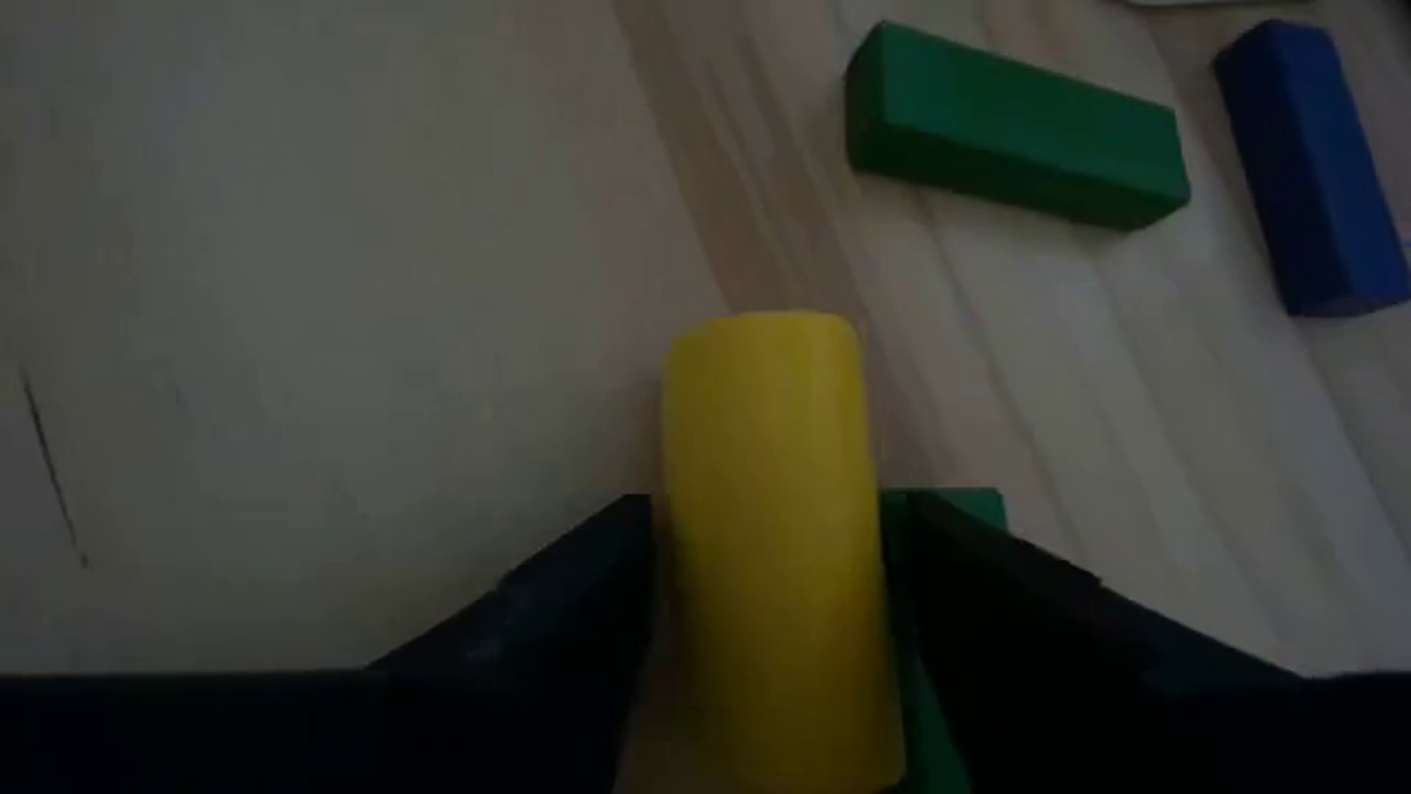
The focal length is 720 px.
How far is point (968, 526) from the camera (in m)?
0.091
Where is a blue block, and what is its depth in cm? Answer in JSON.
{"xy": [1310, 173], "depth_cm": 16.6}
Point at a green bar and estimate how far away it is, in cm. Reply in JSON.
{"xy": [977, 124], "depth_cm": 13.2}
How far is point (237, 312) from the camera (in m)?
0.097
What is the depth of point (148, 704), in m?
0.035
